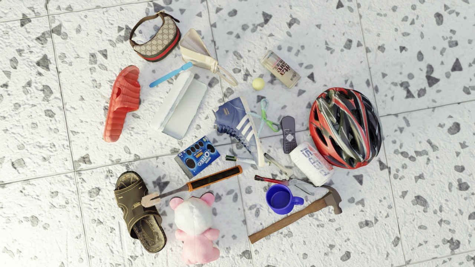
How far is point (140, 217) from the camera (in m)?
0.999
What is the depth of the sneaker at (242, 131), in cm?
105.3
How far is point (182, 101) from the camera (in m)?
1.015
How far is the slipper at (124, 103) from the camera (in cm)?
103.3
